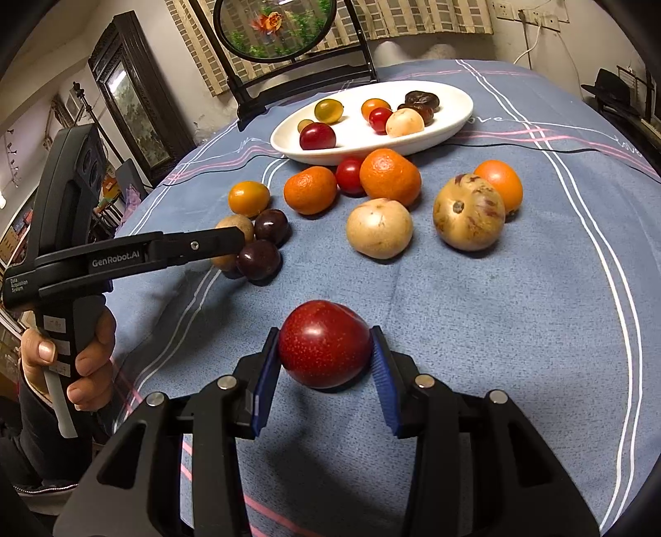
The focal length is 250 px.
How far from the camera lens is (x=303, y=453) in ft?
0.306

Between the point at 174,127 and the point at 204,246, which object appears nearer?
the point at 204,246

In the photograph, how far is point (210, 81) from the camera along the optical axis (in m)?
1.015

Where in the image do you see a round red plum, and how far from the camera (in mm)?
(324,344), 96 mm

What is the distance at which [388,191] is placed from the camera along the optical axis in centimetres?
16.0

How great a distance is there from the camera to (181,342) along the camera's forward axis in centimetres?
17.0

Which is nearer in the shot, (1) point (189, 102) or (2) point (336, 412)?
(2) point (336, 412)

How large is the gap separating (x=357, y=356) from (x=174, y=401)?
0.240 ft

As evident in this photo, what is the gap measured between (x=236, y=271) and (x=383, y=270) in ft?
0.356

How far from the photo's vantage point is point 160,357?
0.165 meters

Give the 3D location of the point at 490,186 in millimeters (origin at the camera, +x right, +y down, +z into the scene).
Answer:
(92, -46, 115)

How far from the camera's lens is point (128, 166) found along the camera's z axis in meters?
1.386

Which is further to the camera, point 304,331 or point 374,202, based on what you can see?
point 374,202

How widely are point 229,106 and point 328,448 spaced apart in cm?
165.0

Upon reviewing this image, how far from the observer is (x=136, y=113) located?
43.51 inches

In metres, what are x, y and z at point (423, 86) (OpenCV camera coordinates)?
(0.142, -0.271, 0.284)

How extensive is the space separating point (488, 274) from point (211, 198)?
0.327 m

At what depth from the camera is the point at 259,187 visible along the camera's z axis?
22.9 cm
